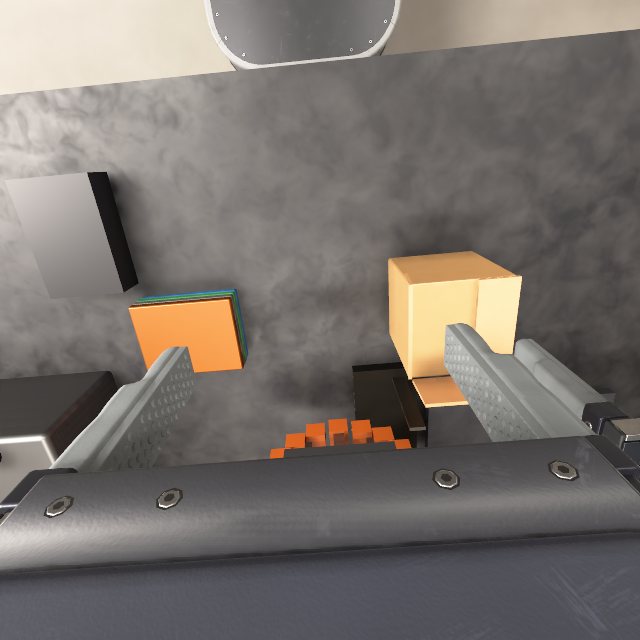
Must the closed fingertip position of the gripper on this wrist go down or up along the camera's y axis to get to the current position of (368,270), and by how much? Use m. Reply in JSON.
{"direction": "up", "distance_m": 0.087}

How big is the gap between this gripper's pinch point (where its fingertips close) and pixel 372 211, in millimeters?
379

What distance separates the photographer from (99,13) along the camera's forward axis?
1097 mm

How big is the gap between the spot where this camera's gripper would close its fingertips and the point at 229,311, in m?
0.360

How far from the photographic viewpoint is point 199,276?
1.745 ft

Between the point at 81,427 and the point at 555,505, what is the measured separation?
588 millimetres

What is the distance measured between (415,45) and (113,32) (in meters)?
0.916

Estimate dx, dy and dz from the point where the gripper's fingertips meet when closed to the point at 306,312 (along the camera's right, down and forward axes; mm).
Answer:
(-19, -27, 391)

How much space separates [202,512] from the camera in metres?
0.064

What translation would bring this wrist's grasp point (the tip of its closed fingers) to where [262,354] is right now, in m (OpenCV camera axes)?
(-0.089, 0.039, 0.418)

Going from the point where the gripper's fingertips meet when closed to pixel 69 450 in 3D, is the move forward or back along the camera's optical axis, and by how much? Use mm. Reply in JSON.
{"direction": "back", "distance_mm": 61}

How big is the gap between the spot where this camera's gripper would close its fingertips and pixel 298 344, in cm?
41.3

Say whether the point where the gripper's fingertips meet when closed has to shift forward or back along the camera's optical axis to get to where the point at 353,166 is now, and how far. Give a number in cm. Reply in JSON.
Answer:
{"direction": "forward", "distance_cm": 31.4}

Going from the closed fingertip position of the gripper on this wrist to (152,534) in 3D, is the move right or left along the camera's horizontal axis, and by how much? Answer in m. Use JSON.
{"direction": "left", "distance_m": 0.027}

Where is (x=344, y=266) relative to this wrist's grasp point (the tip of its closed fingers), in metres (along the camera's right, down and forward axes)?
(0.036, -0.092, 0.364)

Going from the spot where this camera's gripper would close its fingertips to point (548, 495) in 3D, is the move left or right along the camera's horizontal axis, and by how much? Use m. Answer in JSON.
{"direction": "right", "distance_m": 0.039}

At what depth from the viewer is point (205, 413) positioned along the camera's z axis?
24.53 inches

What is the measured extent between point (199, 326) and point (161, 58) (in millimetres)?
1081

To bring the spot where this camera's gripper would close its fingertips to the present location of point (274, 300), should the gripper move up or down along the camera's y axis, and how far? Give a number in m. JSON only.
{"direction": "up", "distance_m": 0.044}

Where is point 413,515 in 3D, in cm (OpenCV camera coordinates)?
(1.5, 3.2, 6.0)
